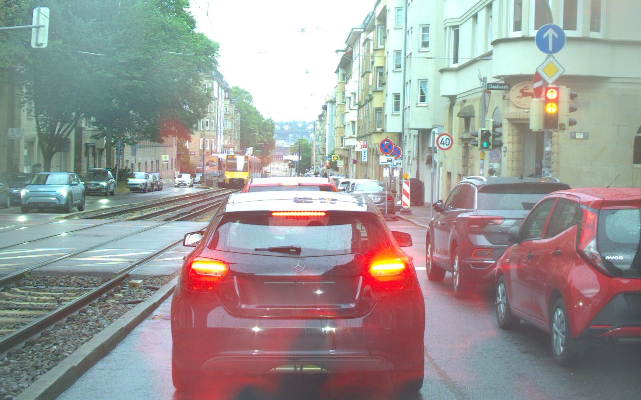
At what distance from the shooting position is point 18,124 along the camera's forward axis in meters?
67.3

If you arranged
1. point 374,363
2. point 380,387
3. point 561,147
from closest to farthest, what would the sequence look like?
point 374,363 < point 380,387 < point 561,147

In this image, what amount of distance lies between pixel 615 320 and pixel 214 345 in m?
3.30

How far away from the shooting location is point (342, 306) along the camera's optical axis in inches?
298

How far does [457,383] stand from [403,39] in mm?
65340

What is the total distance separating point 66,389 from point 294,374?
5.41 ft

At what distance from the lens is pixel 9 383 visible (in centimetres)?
867

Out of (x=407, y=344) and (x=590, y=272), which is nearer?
(x=407, y=344)

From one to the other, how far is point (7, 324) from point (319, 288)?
602 centimetres

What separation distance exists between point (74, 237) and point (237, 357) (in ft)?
61.0

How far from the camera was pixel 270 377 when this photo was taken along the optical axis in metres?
7.59

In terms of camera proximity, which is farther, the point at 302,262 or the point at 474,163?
the point at 474,163

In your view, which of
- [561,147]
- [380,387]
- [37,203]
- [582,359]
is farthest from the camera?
[37,203]

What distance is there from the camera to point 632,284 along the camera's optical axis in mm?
8987

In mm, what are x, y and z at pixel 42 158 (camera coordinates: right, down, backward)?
(-17220, -2348, -71348)

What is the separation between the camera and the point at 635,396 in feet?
28.2

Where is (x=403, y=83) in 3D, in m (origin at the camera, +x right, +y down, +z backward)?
(5.42, -7.14, -72.75)

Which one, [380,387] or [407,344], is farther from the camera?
[380,387]

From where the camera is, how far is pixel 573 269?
30.2ft

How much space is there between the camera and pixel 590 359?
9.05 meters

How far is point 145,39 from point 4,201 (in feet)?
53.9

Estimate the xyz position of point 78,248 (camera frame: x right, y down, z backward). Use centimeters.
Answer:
(-464, 101, -2208)

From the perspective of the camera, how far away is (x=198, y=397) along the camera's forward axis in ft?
24.7
